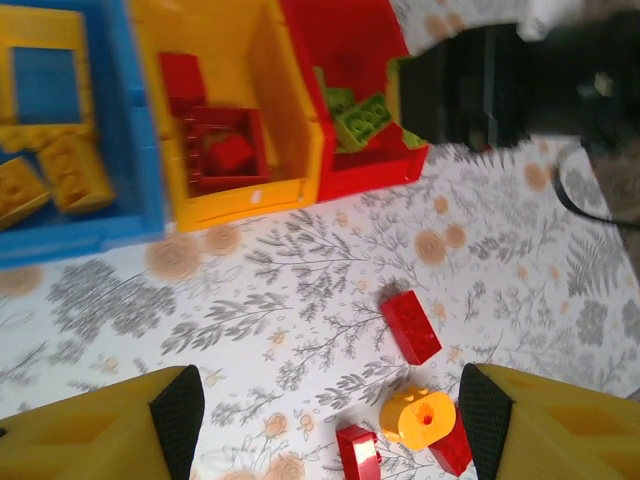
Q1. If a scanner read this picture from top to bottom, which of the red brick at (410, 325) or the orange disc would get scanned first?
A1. The red brick

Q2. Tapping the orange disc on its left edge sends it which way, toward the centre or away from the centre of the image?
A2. Away from the centre

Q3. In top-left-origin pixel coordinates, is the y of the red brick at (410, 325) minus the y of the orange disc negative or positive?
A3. Negative

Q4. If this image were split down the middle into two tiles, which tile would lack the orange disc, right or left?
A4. Left

